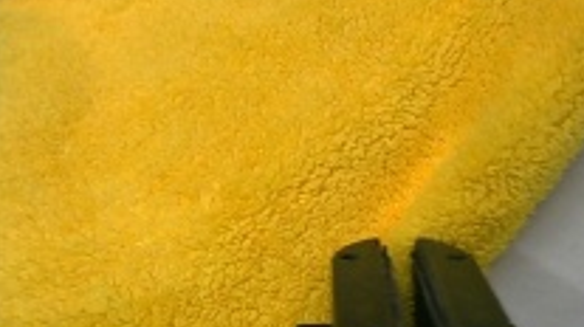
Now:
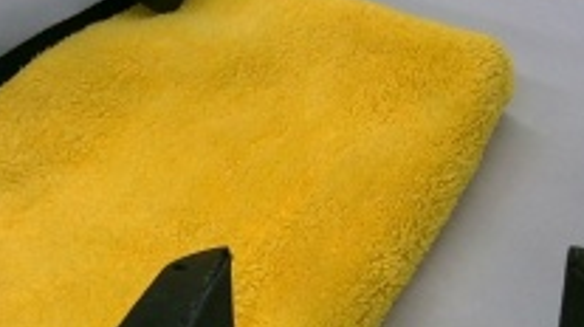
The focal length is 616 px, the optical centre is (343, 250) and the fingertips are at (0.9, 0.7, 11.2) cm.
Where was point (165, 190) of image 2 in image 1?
out of view
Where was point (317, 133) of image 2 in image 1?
out of view
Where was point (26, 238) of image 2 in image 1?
[124, 40]
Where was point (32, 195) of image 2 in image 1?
out of view
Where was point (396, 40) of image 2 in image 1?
out of view
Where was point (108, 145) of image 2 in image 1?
out of view
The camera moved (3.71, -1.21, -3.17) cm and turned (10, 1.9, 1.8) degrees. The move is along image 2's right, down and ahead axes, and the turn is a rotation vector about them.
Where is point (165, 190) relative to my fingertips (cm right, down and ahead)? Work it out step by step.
In image 1: out of view, so can't triangulate
Depth by eye ≈ 18.3 cm
Right of the camera = (x - centre x) · depth / focal length = (165 - 343) · 18.3 / 616 = -5.3 cm
Down from the camera = (y - centre y) · depth / focal length = (190 - 250) · 18.3 / 616 = -1.8 cm
Offset = (right, down, depth) - fingertips = (-5.3, -1.8, 18.3) - (0.9, 0.7, 11.2) = (-6.2, -2.5, 7.1) cm
Between the fingers? no
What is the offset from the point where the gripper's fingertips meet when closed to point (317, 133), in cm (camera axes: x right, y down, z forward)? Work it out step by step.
In image 1: out of view, so can't triangulate
Depth by eye ≈ 18.2 cm
Right of the camera = (x - centre x) · depth / focal length = (317 - 343) · 18.2 / 616 = -0.8 cm
Down from the camera = (y - centre y) · depth / focal length = (133 - 250) · 18.2 / 616 = -3.5 cm
Offset = (right, down, depth) - fingertips = (-0.8, -3.5, 18.2) - (0.9, 0.7, 11.2) = (-1.7, -4.2, 7.0) cm
Between the fingers? no
